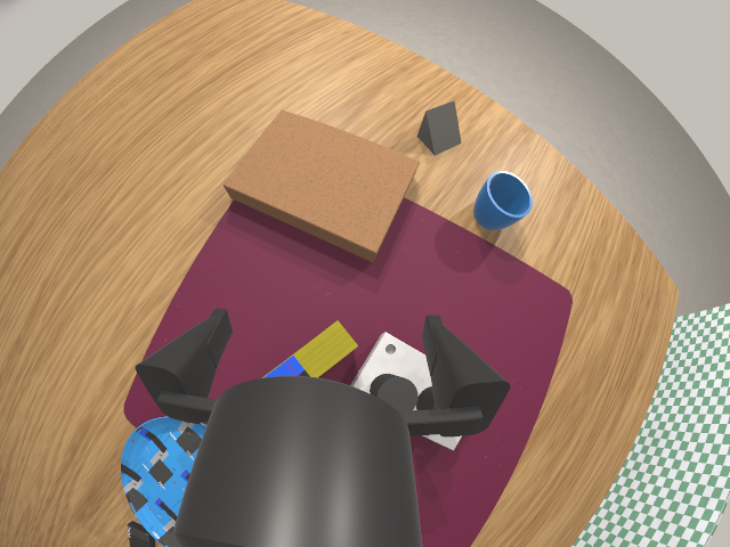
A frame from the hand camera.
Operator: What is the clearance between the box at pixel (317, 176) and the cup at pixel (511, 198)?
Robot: about 0.071 meters
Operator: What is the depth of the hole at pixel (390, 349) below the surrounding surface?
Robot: about 0.008 meters
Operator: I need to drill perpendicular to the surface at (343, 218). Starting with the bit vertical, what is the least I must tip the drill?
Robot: about 0 degrees
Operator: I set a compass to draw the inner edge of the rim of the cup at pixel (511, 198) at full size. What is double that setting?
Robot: about 0.049 meters
